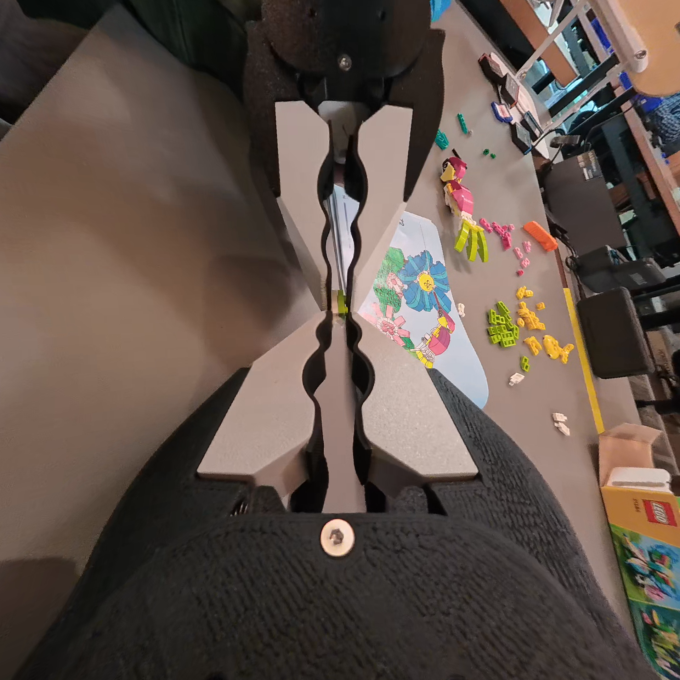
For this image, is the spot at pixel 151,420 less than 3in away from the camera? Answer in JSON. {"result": false}
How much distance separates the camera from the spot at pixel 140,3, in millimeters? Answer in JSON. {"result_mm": 165}
